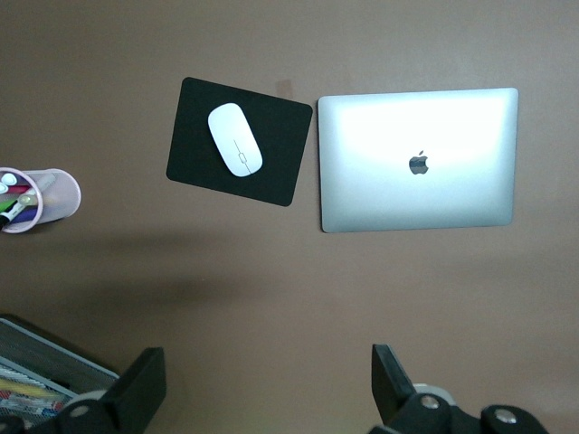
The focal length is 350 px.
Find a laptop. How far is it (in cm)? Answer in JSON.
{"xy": [417, 160], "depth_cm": 54.1}
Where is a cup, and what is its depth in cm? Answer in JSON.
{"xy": [59, 199], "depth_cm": 51.7}
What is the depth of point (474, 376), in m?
0.602
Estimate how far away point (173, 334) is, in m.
0.601
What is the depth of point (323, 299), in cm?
58.6
